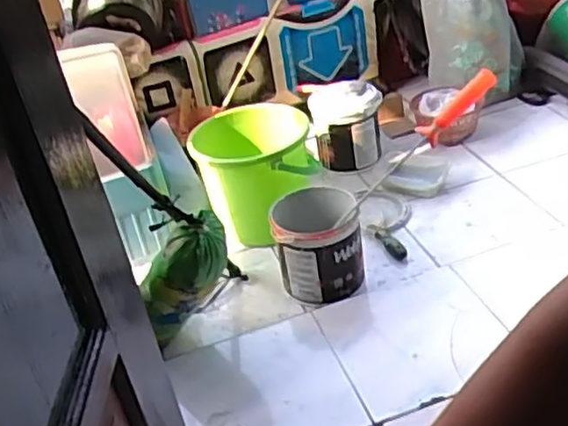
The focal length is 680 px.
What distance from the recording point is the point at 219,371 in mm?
1239

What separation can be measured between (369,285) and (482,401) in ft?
3.326

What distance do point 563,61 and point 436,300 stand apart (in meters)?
0.953

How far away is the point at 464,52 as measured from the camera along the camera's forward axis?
1.800 metres

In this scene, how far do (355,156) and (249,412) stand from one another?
823 mm

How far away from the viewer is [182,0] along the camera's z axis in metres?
1.767

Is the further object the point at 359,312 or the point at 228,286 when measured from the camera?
the point at 228,286

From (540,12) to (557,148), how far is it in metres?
0.465

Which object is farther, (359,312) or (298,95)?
(298,95)

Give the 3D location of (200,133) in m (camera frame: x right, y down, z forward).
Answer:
(-0.190, -0.180, 1.534)

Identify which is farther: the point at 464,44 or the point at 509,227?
the point at 464,44

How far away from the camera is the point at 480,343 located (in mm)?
1148

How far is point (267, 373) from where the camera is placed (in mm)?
1179

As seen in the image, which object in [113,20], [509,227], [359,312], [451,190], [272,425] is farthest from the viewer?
[113,20]

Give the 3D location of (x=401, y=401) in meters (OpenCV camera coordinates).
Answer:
(0.186, 0.299, 1.085)

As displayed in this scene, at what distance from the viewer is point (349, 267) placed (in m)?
1.295

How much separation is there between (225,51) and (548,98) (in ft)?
2.813

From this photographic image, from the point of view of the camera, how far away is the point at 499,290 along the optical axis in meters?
1.269

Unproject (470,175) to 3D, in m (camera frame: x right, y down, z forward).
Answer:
(0.433, -0.088, 1.595)

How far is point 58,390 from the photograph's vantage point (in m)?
0.516

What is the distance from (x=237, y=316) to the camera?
1.370 metres

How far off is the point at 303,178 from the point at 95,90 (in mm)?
549

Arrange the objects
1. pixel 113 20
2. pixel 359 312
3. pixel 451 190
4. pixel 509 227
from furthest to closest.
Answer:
pixel 113 20 → pixel 451 190 → pixel 509 227 → pixel 359 312
